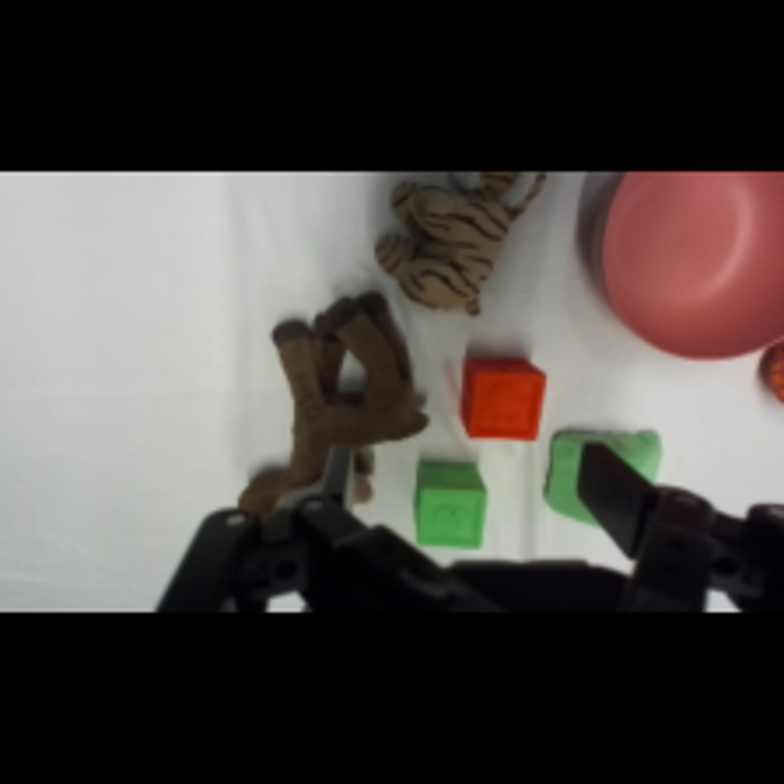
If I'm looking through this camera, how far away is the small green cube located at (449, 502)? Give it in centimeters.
Approx. 36.4 cm
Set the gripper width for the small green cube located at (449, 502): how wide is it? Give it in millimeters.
Approx. 61 mm
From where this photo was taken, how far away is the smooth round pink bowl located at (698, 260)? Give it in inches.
Approx. 13.6 in
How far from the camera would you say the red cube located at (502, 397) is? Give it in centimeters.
Approx. 33.5 cm
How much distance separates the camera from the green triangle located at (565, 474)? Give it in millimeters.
Approx. 384 mm
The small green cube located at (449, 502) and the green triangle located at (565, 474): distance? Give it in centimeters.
Approx. 11.1 cm
